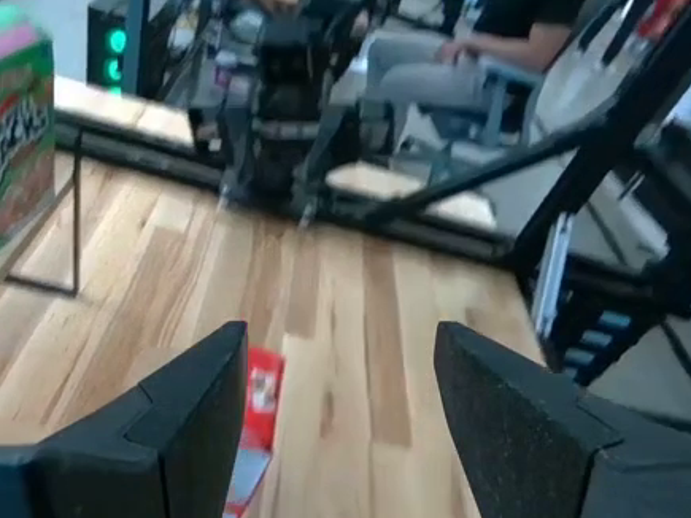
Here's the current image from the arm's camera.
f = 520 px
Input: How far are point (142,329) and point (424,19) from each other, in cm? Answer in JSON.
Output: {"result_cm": 149.7}
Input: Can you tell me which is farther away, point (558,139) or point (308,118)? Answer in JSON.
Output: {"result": "point (558,139)"}
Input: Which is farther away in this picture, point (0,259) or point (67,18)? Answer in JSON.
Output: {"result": "point (67,18)"}
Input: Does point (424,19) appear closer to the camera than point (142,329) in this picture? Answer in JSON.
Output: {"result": false}
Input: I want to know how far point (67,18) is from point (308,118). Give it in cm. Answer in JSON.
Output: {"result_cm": 311.1}
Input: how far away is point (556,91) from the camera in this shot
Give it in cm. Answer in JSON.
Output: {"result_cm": 340.6}
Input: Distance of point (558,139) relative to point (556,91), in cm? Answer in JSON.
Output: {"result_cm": 314.1}
